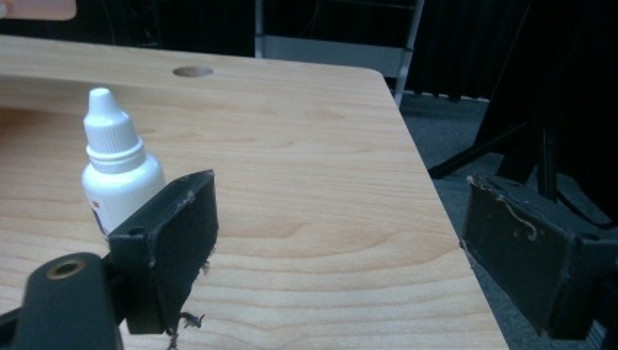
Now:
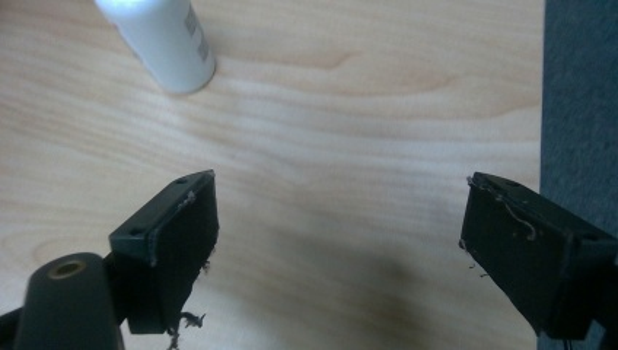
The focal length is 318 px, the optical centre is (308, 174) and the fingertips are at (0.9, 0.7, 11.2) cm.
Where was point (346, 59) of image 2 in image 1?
[298, 228]
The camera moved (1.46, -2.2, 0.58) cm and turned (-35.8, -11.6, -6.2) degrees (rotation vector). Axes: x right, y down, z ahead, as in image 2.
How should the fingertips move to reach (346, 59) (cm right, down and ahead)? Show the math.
In image 1: (298, 228)
Lens distortion: small
With the camera's turn undone = (298, 228) rotated by (35.8, 11.6, 6.2) degrees = (373, 19)
Parallax in y = 19 − 59 = -40 px
Pixels from centre = 19 − 174 = -155 px
Depth = (focal length × move down − pixels from centre × move ahead) / parallax = (318 × (-2.2) − (-155) × 0.58) / (-40) = (-699.6 − (-89.9)) / (-40) = -609.7 / (-40) = 15.2 cm
Right of the camera = (x − centre x) × depth / focal length = (346 − 308) × 15.2 / 318 = 1.8 cm
Down from the camera = (y − centre y) × depth / focal length = (59 − 174) × 15.2 / 318 = -5.5 cm
From the fingertips = (right, down, depth) − fingertips = (1.8, -5.5, 15.2) − (0.9, 0.7, 11.2) = (0.9, -6.2, 4.0) cm
Between the fingers? no
